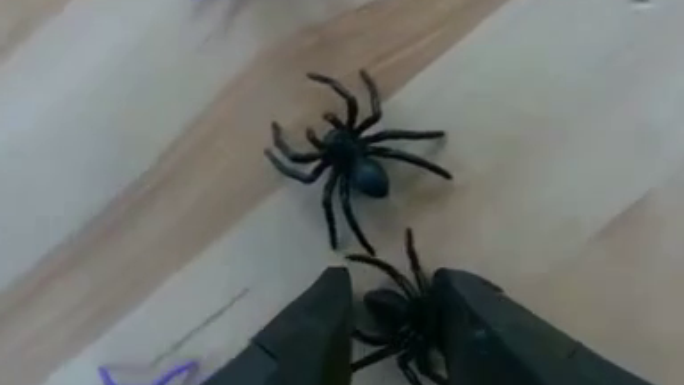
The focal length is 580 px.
The z-distance from the camera to the spiky black spider @ 403,325 is 9.4 centimetres.
From where the picture was taken, the point at 100,100 is about 9.8 centimetres away.
Of the point at 111,380 and the point at 333,325, the one nearer the lens is the point at 333,325.
The camera is separated from the point at 513,366 by 7.1 centimetres.
The estimated depth of the point at 606,29 from the camera is 8.7 centimetres.
In camera coordinates, the point at 325,277 has a depth of 9.6 centimetres.
The estimated depth of the point at 358,24 from the camera is 9.2 centimetres.
